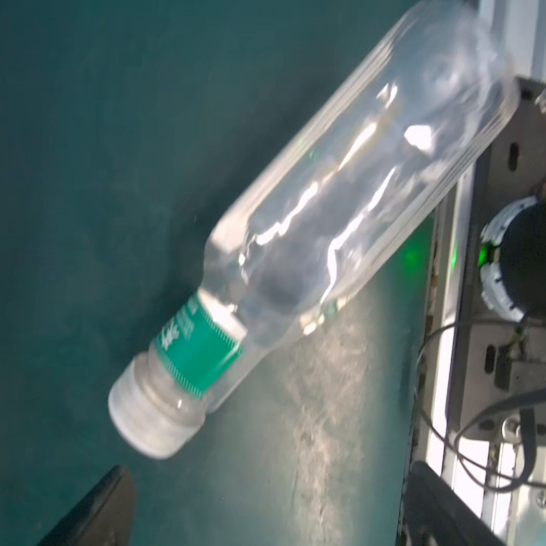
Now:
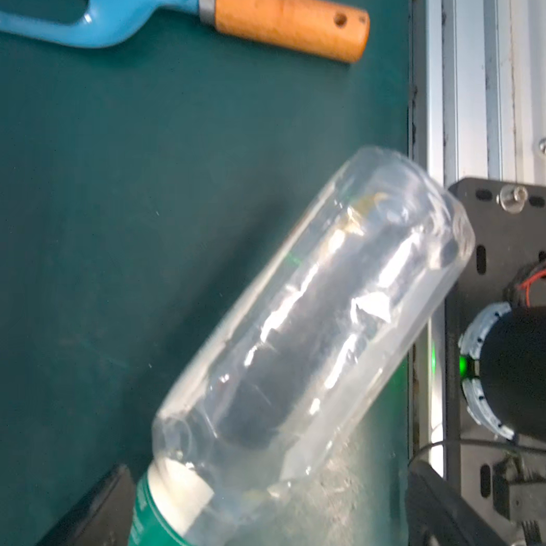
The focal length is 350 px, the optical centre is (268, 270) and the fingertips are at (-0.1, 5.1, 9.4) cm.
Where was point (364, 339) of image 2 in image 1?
[409, 168]
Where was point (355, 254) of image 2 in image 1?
[408, 92]
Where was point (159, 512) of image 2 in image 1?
[210, 317]
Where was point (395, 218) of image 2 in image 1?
[451, 60]
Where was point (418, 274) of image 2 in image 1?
[467, 111]
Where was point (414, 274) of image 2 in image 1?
[463, 111]
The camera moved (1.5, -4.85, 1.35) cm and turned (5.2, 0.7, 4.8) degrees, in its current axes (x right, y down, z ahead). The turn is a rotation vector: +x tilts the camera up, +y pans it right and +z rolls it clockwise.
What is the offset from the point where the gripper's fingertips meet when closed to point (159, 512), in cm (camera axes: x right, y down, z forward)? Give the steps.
In image 1: (210, 317)
Lens distortion: small, but non-square pixels can throw off triangulation
Depth by eye ≈ 11.4 cm
Right of the camera ≈ -3.5 cm
Down from the camera ≈ 7.4 cm
From the fingertips = (right, down, depth) − fingertips = (-3.5, 7.4, 11.4) − (-0.1, 5.1, 9.4) = (-3.4, 2.3, 2.0) cm
Is that point where the fingertips would close? no
